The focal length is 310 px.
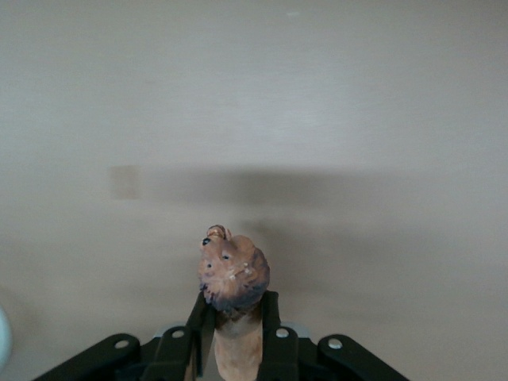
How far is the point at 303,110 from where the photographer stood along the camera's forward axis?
0.248 metres

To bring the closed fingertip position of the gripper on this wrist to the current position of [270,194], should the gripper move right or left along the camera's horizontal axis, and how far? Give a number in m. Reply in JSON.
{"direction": "right", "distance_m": 0.022}

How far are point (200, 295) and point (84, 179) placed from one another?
18.1 centimetres

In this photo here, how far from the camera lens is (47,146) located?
0.267 metres

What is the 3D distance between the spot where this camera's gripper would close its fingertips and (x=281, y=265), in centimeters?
11.0

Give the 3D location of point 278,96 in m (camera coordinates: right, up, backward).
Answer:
(0.018, 0.079, -0.248)

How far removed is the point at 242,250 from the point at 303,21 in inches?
7.54

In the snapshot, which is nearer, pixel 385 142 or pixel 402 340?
pixel 385 142

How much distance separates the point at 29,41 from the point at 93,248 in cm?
18.2

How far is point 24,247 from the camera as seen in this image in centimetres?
28.3

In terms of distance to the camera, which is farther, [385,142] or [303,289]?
[303,289]

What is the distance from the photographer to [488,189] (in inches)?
9.78

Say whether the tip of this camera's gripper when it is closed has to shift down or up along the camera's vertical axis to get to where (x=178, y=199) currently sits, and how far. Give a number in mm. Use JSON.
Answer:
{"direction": "up", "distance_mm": 57}

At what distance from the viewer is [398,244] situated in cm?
26.0

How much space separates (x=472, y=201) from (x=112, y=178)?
305 millimetres

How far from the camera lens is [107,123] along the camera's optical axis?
0.260m

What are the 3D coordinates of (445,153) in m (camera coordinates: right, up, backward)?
(0.153, 0.033, -0.246)

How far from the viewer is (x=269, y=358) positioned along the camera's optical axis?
98 millimetres

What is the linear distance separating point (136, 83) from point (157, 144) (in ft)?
0.171

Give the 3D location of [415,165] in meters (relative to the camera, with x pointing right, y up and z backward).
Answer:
(0.130, 0.023, -0.249)

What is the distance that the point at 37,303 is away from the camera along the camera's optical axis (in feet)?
0.953

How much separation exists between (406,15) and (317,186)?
14.6cm

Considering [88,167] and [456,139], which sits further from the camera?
[88,167]

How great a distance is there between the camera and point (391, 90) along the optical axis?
0.793 feet

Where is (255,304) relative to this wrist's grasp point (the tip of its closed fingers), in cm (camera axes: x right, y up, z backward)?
(1.0, 0.9, 1.5)
